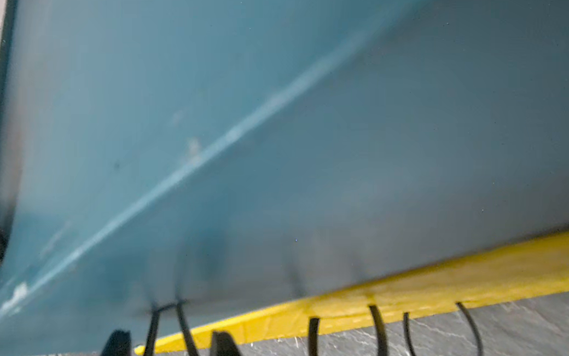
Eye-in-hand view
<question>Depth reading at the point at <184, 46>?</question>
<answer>4.5 cm</answer>
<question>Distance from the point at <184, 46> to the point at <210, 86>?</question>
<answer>1.0 cm</answer>
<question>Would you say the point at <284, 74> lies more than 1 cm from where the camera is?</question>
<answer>yes</answer>
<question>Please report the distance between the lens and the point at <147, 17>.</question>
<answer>5.1 cm</answer>
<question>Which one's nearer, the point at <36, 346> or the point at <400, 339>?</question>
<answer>the point at <36, 346></answer>
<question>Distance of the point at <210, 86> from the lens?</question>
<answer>3.9 cm</answer>
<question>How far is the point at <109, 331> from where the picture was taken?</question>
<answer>10.6 cm</answer>
